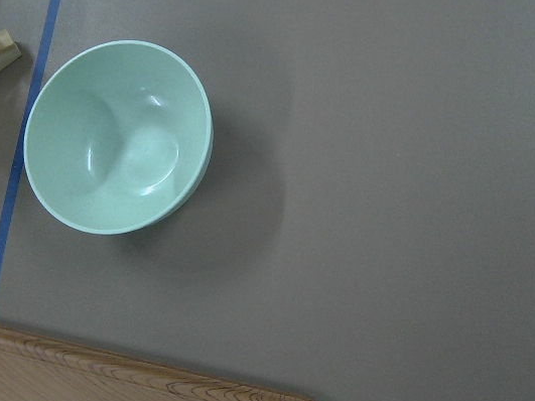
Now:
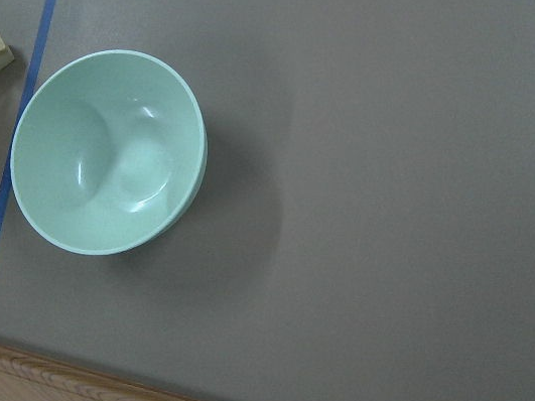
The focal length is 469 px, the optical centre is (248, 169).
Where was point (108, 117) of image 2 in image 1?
[115, 107]
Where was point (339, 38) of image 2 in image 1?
[334, 29]
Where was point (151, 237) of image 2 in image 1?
[162, 215]
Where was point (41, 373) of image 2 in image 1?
[55, 353]
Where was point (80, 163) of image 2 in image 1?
[89, 150]
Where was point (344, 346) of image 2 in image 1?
[346, 317]
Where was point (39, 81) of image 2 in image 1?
[47, 73]
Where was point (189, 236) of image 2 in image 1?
[196, 218]
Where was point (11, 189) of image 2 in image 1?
[23, 177]
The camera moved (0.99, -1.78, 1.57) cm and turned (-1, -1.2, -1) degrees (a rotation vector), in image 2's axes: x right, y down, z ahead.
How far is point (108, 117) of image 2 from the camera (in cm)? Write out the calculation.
In image 1: (115, 107)
Lens distortion: small
Without the rotation = (115, 107) rotated by (1, 1.2, 1) degrees = (126, 97)
Shift in y = 97 - 117 = -20 px
Pixels from centre = 97 - 169 = -72 px
Depth = (focal length * move down - pixels from centre * move ahead) / shift = (469 * (-1.78) - (-72) * 1.57) / (-20) = (-834.82 - (-113.04)) / (-20) = -721.78 / (-20) = 36.1 cm
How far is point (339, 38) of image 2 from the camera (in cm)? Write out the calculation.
In image 1: (334, 29)
Lens distortion: small
Without the rotation = (334, 29) rotated by (1, 1.2, 1) degrees = (347, 21)
Shift in y = 21 - 38 = -17 px
Pixels from centre = 21 - 169 = -148 px
Depth = (focal length * move down - pixels from centre * move ahead) / shift = (469 * (-1.78) - (-148) * 1.57) / (-17) = (-834.82 - (-232.36)) / (-17) = -602.46 / (-17) = 35.4 cm
